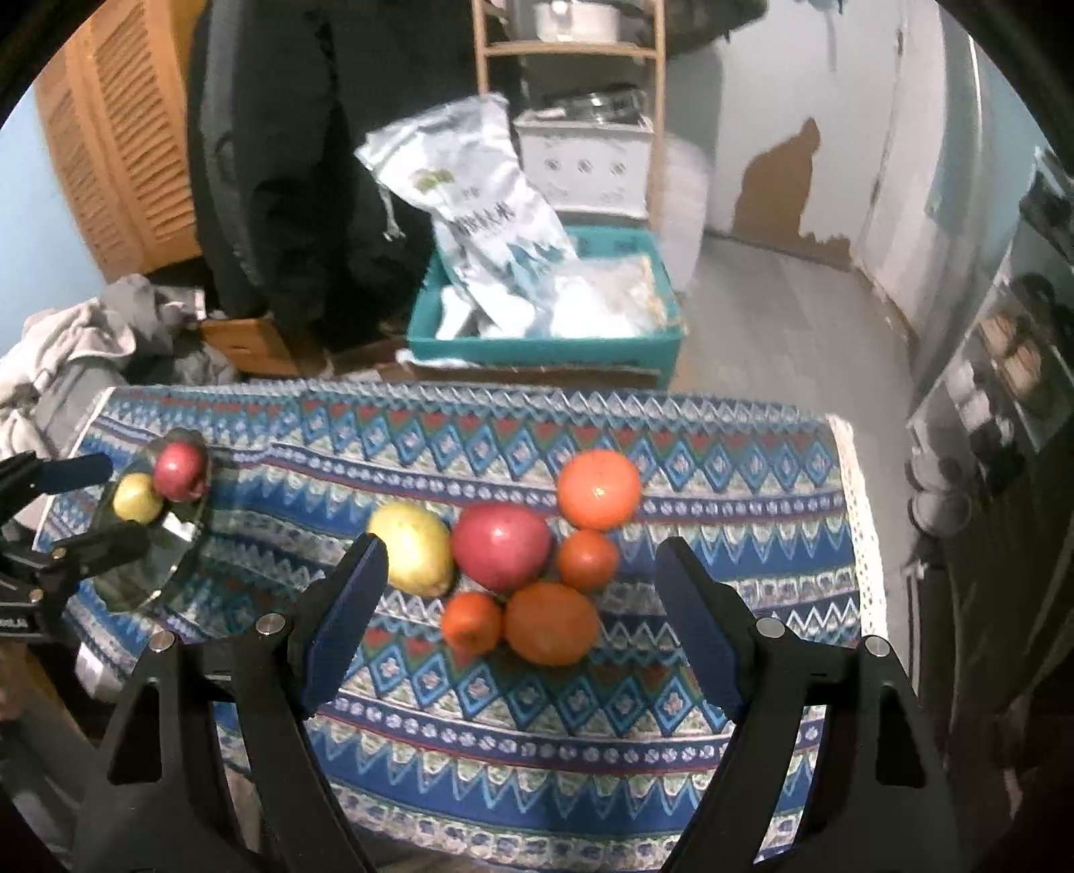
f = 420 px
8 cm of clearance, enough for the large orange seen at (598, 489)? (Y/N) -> Y
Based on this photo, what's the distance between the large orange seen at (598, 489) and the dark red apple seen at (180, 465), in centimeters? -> 42.0 cm
